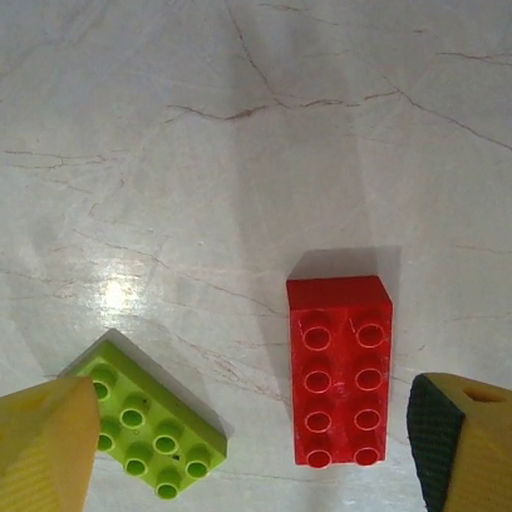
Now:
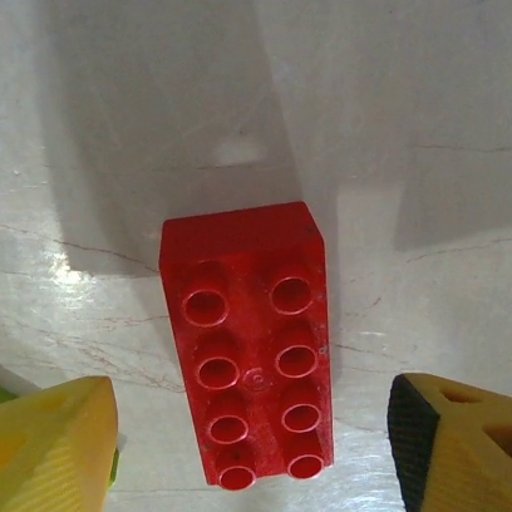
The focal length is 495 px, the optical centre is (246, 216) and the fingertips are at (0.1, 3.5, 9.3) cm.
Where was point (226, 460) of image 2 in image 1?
[312, 445]
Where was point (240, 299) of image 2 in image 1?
[337, 335]
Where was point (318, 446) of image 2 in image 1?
[375, 443]
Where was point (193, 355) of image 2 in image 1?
[303, 369]
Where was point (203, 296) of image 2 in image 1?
[316, 331]
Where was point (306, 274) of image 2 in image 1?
[380, 323]
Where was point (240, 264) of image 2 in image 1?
[339, 312]
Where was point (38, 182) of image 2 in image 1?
[212, 250]
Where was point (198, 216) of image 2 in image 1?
[310, 279]
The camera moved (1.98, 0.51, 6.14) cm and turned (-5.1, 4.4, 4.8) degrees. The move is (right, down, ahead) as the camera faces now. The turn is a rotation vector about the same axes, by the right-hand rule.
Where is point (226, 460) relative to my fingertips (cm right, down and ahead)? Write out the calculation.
Match in image 1: (312, 445)
Lens distortion: small
With the camera's turn undone = (312, 445) rotated by (5.1, -4.4, -4.8) degrees = (288, 387)
Shift in y = 387 - 460 = -73 px
Pixels from centre = 387 - 216 = 171 px
Depth = (focal length * move down - pixels from centre * move ahead) / shift = (495 * 0.51 - 171 * 6.14) / (-73) = (252.45 - 1049.94) / (-73) = -797.49 / (-73) = 10.9 cm
Right of the camera = (x - centre x) * depth / focal length = (226 - 246) * 10.9 / 495 = -0.4 cm
Down from the camera = (y - centre y) * depth / focal length = (460 - 216) * 10.9 / 495 = 5.4 cm
From the fingertips = (right, down, depth) - fingertips = (-0.4, 5.4, 10.9) - (0.1, 3.5, 9.3) = (-0.5, 1.9, 1.6) cm
Between the fingers? no
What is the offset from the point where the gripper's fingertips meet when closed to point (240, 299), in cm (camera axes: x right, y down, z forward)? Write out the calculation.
Match in image 1: (337, 335)
Lens distortion: small
With the camera's turn undone = (337, 335) rotated by (5.1, -4.4, -4.8) degrees = (305, 282)
Shift in x = 305 - 240 = 65 px
Pixels from centre = 305 - 246 = 59 px
Depth = (focal length * move right - pixels from centre * move ahead) / shift = (495 * 1.98 - 59 * 6.14) / 65 = (980.1 - 362.26) / 65 = 617.84 / 65 = 9.5 cm
Right of the camera = (x - centre x) * depth / focal length = (240 - 246) * 9.5 / 495 = -0.1 cm
Down from the camera = (y - centre y) * depth / focal length = (299 - 216) * 9.5 / 495 = 1.6 cm
From the fingertips = (right, down, depth) - fingertips = (-0.1, 1.6, 9.5) - (0.1, 3.5, 9.3) = (-0.2, -1.9, 0.2) cm
Between the fingers? maybe
